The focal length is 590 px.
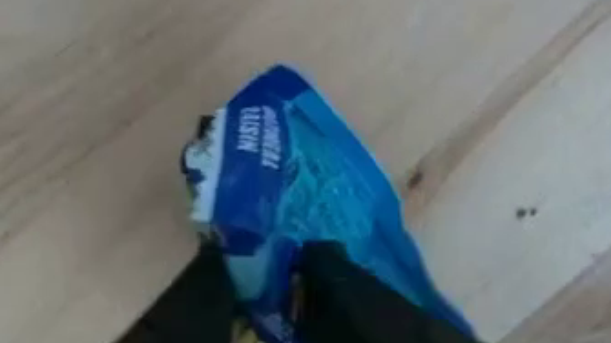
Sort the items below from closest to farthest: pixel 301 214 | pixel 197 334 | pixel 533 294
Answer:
pixel 197 334 → pixel 301 214 → pixel 533 294

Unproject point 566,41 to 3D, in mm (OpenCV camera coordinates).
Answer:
(53, -27, 132)

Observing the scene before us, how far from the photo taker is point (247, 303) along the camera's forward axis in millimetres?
99

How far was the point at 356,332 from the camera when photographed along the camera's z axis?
0.252 ft

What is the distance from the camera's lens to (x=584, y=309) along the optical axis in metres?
0.15

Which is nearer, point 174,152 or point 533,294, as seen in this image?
point 174,152

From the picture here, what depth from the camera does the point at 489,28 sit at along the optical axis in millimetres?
127

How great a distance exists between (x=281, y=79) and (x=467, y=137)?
4.5 centimetres

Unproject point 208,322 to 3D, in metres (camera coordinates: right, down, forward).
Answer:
(-0.012, 0.019, 0.074)

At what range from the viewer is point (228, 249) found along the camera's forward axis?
0.314 ft

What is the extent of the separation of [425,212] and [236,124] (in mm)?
54

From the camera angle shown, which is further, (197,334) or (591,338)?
(591,338)

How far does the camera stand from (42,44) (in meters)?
0.11

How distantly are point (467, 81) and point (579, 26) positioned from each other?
0.084 feet

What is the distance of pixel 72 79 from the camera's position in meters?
0.11

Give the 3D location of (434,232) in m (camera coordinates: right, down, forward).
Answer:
(0.028, 0.013, 0.138)

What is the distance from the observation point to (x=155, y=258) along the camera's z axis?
0.12 metres

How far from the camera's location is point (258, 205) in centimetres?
9.7

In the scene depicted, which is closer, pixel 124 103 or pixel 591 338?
pixel 124 103

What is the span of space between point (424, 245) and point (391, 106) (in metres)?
0.03

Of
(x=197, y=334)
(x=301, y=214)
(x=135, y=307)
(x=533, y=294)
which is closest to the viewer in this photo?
(x=197, y=334)

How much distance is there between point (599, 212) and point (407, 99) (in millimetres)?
54

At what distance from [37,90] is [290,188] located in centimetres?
5.3
